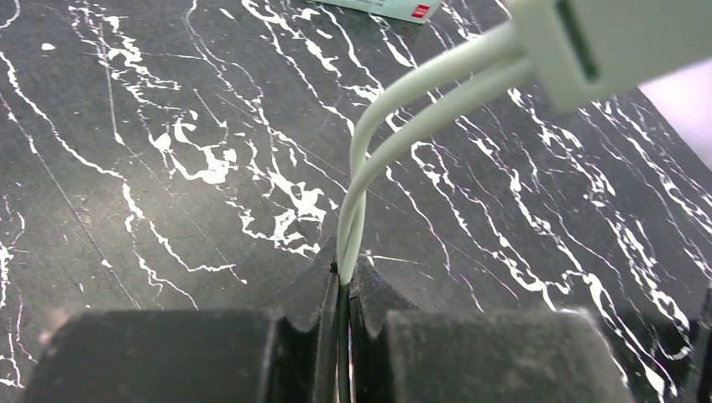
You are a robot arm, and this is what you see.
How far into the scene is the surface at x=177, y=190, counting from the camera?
Approximately 0.181 m

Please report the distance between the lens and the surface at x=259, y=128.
Approximately 0.214 m

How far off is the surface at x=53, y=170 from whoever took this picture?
Approximately 0.162 m

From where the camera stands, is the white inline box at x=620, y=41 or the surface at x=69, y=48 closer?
The white inline box at x=620, y=41

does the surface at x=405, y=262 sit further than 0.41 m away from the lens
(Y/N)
N

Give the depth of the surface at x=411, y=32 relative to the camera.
Approximately 0.314 m

